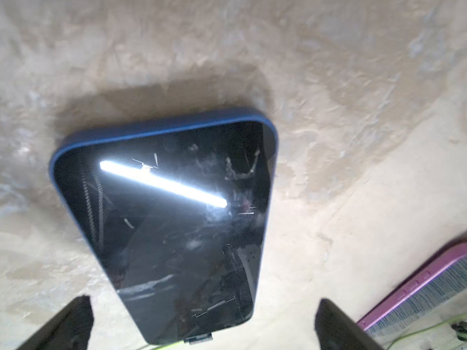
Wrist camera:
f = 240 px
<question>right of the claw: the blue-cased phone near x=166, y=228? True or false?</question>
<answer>false</answer>
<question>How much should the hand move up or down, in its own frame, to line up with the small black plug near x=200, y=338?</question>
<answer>It's 7.6 cm down.</answer>
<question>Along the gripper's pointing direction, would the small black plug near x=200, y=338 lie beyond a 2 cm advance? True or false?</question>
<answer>true</answer>
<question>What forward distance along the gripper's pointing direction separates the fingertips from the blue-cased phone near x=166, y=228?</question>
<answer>The blue-cased phone near x=166, y=228 is 1.1 cm ahead.</answer>
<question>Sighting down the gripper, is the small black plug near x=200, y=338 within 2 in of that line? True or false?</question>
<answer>false</answer>
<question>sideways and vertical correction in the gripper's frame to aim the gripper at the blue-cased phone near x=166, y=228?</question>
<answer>Go 1.6 cm left and 3.0 cm up.</answer>
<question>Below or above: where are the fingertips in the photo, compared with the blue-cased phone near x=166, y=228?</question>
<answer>The fingertips appear below the blue-cased phone near x=166, y=228 in the photo.</answer>
